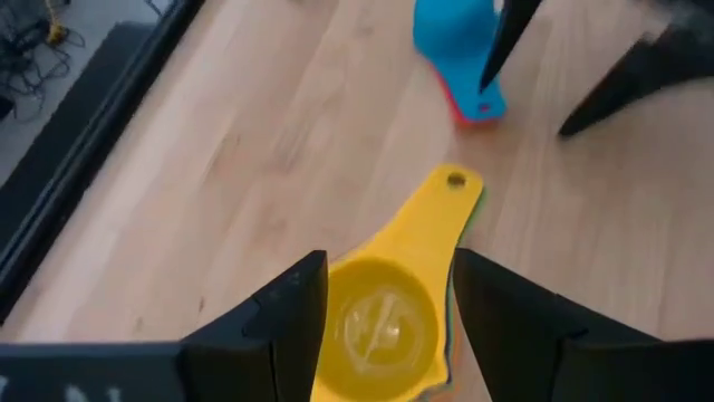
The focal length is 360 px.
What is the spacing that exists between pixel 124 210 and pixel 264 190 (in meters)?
0.133

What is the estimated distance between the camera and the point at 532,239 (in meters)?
0.226

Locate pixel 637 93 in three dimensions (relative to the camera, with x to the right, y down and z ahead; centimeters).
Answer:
(15.4, -6.2, 19.8)

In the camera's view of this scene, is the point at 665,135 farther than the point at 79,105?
No

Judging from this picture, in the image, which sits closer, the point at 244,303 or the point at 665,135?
the point at 244,303

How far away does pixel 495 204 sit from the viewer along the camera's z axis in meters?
0.240

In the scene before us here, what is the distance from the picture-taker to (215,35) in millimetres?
368

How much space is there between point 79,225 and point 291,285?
0.334 m

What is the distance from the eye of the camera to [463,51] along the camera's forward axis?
275 mm

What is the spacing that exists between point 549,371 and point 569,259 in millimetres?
182

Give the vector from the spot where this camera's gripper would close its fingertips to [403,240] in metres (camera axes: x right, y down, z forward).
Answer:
(0.012, 0.000, 0.079)

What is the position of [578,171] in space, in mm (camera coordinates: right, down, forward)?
(144, -22, 235)

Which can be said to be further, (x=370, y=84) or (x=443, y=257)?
(x=370, y=84)

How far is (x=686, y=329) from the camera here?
0.630 ft

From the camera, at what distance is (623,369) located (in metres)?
0.046

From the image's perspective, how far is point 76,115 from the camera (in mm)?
1656

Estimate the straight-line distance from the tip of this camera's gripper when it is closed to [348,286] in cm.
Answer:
8.7

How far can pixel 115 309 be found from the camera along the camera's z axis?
27.6 centimetres

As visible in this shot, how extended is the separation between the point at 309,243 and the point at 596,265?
183 mm

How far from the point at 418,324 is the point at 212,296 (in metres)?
0.160

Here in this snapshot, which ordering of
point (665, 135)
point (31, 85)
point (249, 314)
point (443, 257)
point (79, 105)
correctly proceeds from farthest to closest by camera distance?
point (31, 85), point (79, 105), point (665, 135), point (443, 257), point (249, 314)

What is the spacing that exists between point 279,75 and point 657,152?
29.4 centimetres

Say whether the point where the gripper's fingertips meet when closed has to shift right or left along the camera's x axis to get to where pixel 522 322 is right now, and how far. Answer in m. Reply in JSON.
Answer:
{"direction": "right", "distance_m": 0.021}

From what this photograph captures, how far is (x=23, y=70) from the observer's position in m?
1.895

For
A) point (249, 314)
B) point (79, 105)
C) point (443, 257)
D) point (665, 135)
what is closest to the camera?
point (249, 314)

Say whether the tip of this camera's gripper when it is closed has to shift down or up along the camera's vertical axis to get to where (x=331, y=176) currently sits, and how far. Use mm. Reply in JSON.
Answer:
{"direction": "up", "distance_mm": 40}

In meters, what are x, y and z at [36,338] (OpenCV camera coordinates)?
(-0.256, 0.106, 0.283)
